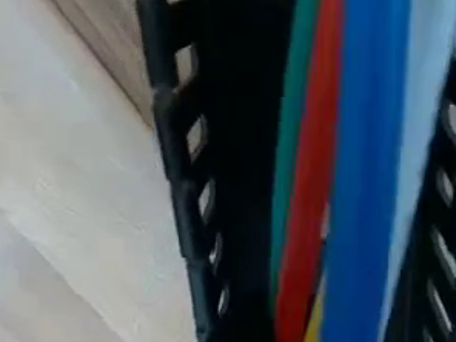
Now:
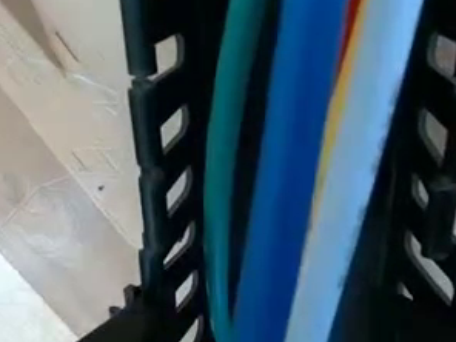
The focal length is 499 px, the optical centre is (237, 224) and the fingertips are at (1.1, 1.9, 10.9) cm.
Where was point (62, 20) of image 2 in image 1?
out of view
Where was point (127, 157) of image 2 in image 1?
[23, 145]
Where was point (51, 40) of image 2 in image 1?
out of view
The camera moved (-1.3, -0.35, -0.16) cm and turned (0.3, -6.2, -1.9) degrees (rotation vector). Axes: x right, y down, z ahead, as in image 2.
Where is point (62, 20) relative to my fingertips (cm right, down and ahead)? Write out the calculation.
Same point in image 1: out of view, so can't triangulate
Depth by eye: about 12.4 cm
Right of the camera = (x - centre x) * depth / focal length = (62 - 237) * 12.4 / 499 = -4.3 cm
Down from the camera = (y - centre y) * depth / focal length = (20 - 224) * 12.4 / 499 = -5.1 cm
Offset = (right, down, depth) - fingertips = (-4.3, -5.1, 12.4) - (1.1, 1.9, 10.9) = (-5.4, -7.0, 1.5) cm
Is that point where the fingertips would close? no
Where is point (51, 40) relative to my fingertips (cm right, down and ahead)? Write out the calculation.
Same point in image 1: out of view, so can't triangulate
Depth by eye: about 12.7 cm
Right of the camera = (x - centre x) * depth / focal length = (51 - 237) * 12.7 / 499 = -4.7 cm
Down from the camera = (y - centre y) * depth / focal length = (40 - 224) * 12.7 / 499 = -4.7 cm
Offset = (right, down, depth) - fingertips = (-4.7, -4.7, 12.7) - (1.1, 1.9, 10.9) = (-5.8, -6.6, 1.8) cm
Is that point where the fingertips would close? no
